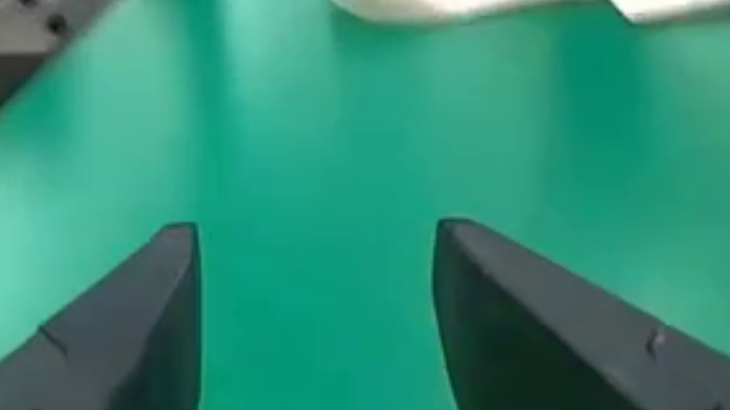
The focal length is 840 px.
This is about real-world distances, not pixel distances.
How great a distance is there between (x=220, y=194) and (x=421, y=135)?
0.363 feet

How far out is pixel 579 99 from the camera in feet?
1.53

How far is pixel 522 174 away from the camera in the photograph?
0.41 m

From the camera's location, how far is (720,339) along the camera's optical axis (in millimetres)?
327

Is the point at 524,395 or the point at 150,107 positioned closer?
the point at 524,395

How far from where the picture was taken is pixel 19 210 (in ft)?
1.37

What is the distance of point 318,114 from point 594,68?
6.18 inches

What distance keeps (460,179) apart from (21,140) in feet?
0.85

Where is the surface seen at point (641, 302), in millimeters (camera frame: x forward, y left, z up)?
(344, -103, -36)

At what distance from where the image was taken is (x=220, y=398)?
31.7 centimetres

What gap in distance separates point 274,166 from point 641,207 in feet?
0.57

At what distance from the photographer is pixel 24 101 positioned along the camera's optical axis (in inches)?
20.51

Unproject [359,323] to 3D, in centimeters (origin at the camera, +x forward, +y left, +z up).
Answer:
(34.3, 0.4, -4.7)

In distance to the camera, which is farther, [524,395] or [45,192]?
[45,192]

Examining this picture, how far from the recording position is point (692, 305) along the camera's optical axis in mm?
341

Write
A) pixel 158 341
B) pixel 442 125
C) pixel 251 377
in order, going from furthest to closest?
pixel 442 125 → pixel 251 377 → pixel 158 341

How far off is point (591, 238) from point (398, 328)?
97 mm

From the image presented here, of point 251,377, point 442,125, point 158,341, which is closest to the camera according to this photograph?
point 158,341

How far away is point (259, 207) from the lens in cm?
40.8

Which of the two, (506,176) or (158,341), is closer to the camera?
(158,341)

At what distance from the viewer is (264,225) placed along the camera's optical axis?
1.301 feet

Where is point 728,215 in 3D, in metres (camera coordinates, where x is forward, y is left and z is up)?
(0.381, -0.150, -0.003)

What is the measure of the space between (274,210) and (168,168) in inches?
2.91
